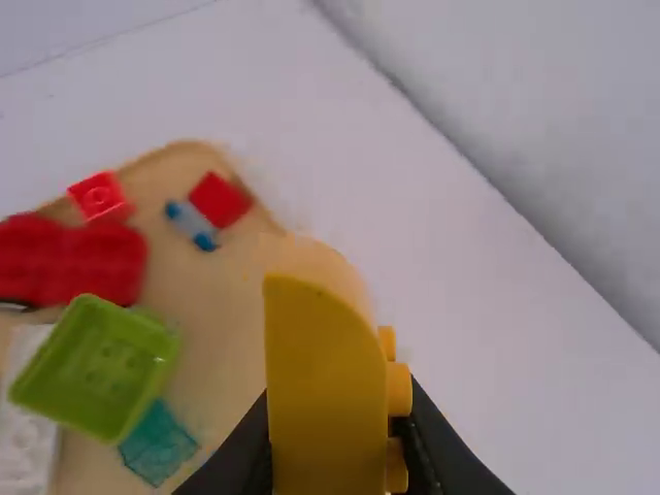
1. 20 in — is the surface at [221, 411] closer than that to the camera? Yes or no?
yes
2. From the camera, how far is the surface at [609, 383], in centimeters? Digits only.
33.0
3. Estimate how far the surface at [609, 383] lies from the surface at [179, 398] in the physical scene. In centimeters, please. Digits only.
33.7
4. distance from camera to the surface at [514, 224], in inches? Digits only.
14.9
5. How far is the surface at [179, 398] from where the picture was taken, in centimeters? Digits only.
26.4
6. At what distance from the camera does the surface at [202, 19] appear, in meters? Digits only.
0.402
